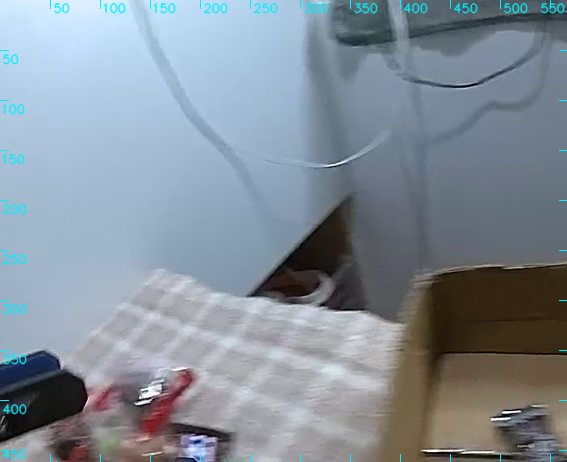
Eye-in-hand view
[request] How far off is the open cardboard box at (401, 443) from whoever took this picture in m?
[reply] 0.220 m
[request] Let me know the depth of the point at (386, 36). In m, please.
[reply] 0.651 m
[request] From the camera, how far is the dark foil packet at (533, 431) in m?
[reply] 0.224 m
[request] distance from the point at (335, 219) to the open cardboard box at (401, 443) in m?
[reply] 0.668 m
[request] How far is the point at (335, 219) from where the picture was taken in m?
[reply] 0.877 m
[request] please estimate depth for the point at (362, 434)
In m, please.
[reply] 0.277 m
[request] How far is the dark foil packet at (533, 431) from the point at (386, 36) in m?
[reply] 0.566 m
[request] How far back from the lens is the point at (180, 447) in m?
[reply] 0.294 m
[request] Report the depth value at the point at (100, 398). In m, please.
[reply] 0.354 m
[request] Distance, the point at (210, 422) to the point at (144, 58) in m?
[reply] 0.380 m
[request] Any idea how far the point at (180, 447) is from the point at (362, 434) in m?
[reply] 0.116 m
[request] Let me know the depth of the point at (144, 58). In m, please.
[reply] 0.510 m
